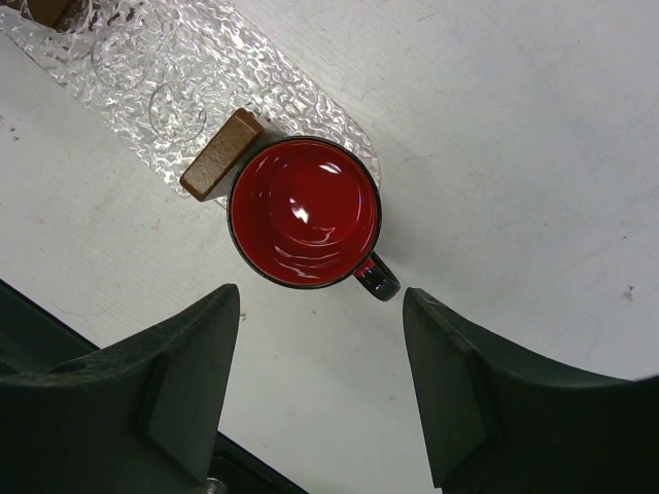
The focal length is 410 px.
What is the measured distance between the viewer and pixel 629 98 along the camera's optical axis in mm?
290

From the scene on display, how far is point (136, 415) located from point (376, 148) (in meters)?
0.269

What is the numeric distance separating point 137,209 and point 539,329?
1.120ft

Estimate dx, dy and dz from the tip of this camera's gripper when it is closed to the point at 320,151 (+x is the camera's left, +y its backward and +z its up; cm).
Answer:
(0.1, -9.9, 7.6)

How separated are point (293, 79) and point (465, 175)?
0.485 ft

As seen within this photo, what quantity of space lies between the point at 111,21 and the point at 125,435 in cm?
32.6

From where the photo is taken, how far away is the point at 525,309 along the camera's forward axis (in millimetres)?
326

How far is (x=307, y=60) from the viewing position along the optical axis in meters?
0.297

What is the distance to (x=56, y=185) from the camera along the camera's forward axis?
32.7 centimetres

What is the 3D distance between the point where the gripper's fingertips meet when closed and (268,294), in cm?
19.4

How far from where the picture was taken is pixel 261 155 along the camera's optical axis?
0.751ft

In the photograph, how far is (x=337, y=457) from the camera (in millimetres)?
364

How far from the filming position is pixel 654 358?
328 millimetres

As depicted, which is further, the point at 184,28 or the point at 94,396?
the point at 184,28

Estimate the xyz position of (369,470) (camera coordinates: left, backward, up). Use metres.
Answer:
(-0.038, -0.364, -0.204)

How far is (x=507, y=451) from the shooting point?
66 mm

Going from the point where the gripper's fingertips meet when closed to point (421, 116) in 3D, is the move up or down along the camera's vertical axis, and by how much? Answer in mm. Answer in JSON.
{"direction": "up", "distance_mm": 115}

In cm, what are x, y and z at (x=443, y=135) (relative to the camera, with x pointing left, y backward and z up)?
(-8.7, -30.3, 8.3)

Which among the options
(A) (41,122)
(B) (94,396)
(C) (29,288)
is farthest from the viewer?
(C) (29,288)

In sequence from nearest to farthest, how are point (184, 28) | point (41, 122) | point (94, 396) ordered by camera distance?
point (94, 396) → point (184, 28) → point (41, 122)

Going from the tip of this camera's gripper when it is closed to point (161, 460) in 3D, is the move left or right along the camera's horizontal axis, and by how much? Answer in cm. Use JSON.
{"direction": "left", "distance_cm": 3.0}

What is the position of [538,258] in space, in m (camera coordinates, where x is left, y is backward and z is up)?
(-0.166, -0.317, -0.010)

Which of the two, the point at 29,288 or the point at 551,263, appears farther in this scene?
the point at 29,288

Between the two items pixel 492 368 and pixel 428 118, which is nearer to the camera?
pixel 492 368

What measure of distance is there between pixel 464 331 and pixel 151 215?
29.3 centimetres

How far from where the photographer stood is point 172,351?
0.086m

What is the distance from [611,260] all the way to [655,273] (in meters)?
0.036
